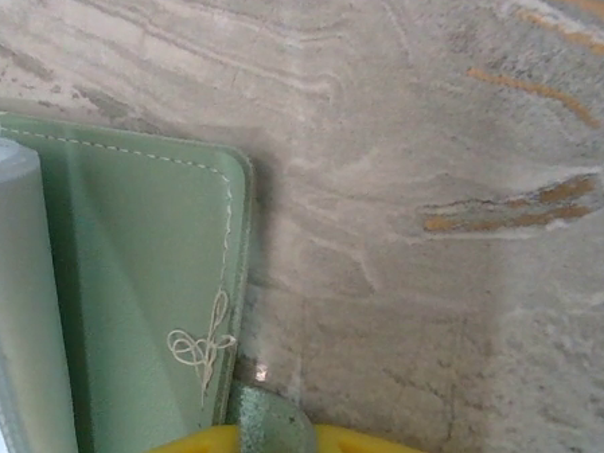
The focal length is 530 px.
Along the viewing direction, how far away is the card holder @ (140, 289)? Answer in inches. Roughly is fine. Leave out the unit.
4
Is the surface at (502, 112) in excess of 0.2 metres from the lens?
No.
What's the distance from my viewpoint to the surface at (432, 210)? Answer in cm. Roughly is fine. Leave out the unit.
8
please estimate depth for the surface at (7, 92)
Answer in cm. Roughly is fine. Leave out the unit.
11
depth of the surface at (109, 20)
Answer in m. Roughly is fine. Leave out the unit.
0.10
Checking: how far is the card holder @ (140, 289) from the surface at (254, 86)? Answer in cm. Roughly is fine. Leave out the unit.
4
